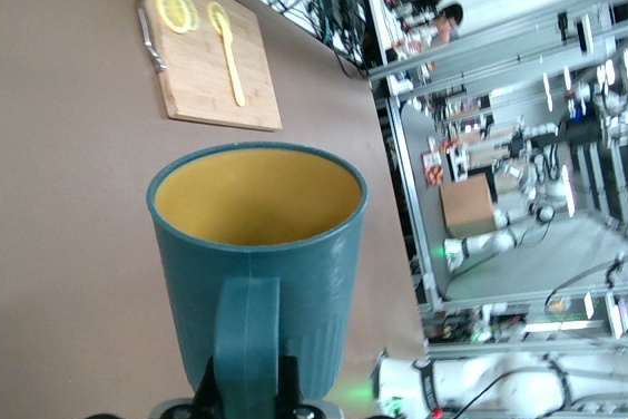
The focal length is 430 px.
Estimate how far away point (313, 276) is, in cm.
13.4
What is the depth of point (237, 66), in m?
0.747
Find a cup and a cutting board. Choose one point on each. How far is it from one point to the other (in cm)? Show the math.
Cup: at (257, 221), depth: about 19.9 cm
Cutting board: at (195, 84), depth: about 62.6 cm
Gap in the image plane: about 22.5 cm
Depth gap = 62.6 - 19.9 = 42.7 cm
Straight-line distance = sqrt(gap in the image plane^2 + depth gap^2) = sqrt(22.5^2 + 42.7^2) = 48.3 cm
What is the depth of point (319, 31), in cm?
125.6
